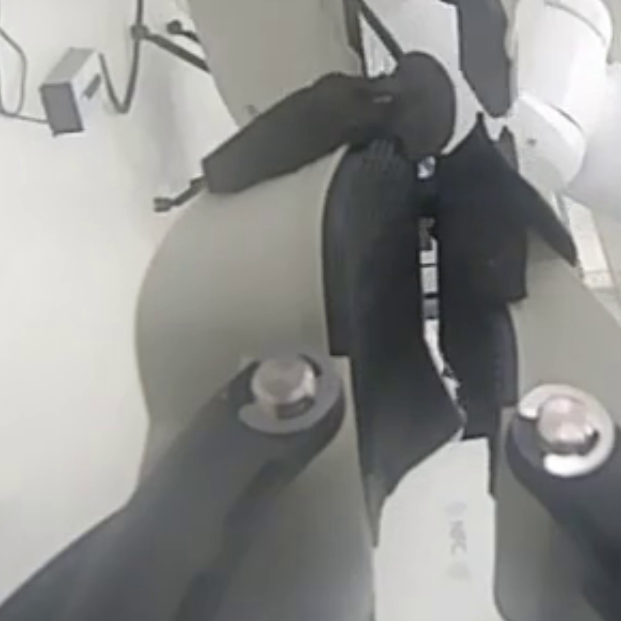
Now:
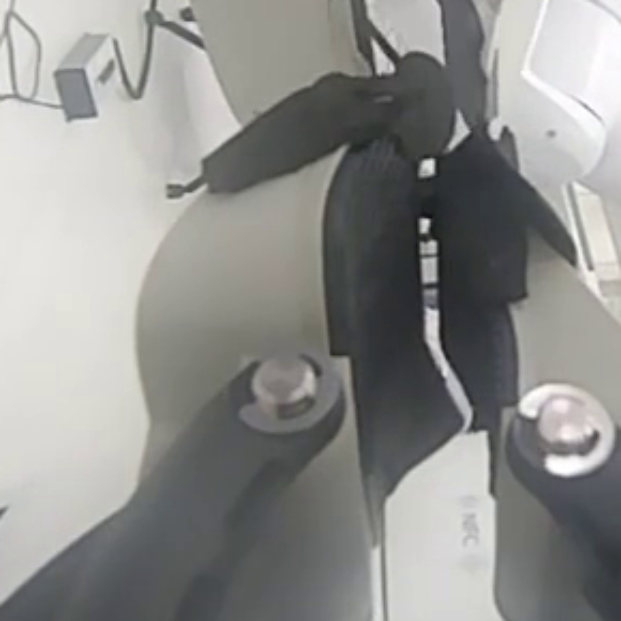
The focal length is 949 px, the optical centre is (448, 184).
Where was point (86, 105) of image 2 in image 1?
[72, 120]
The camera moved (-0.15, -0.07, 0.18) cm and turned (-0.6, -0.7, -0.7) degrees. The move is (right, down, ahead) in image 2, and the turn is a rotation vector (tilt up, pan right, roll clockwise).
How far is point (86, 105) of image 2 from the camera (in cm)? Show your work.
In image 1: (72, 120)
Lens distortion: small
Corrected for the turn = (72, 120) rotated by (0.6, 0.7, 0.7) degrees = (86, 106)
Parallax in y = 106 - 105 = 1 px, too small to triangulate
Depth by eye ≈ 242.7 cm
